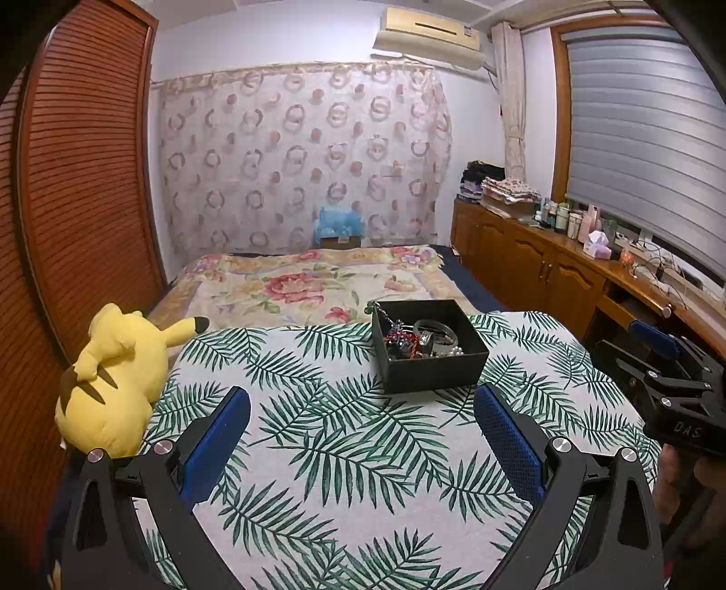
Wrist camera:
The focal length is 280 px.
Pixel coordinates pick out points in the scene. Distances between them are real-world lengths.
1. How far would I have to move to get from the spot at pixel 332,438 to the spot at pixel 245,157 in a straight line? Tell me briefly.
Roughly 2.05 m.
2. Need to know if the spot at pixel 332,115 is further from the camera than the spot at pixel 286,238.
No.
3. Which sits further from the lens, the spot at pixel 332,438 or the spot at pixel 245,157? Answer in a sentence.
That would be the spot at pixel 245,157.
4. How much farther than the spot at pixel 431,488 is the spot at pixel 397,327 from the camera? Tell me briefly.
Something like 0.18 m.
